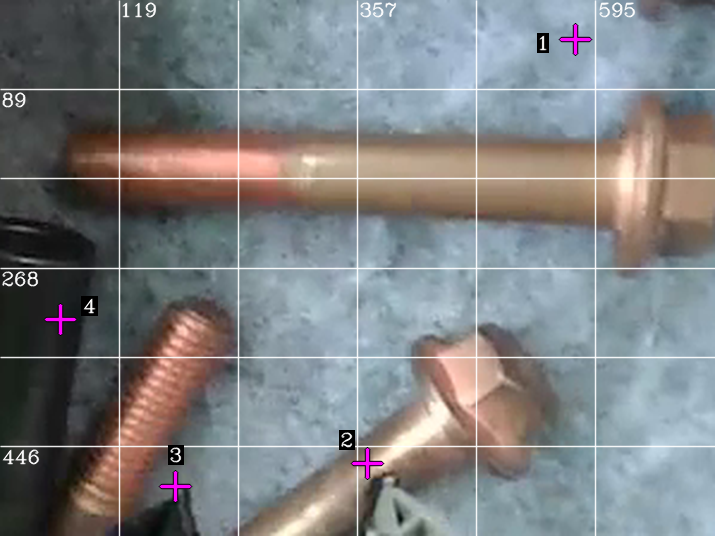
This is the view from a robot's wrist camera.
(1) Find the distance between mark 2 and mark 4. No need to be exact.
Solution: about 4 centimetres
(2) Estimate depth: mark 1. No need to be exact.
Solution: about 13 centimetres
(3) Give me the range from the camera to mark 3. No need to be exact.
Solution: about 15 centimetres
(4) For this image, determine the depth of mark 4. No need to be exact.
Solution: about 13 centimetres
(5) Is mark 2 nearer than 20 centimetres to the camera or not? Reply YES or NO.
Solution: YES
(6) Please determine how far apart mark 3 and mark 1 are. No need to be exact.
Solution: about 8 centimetres
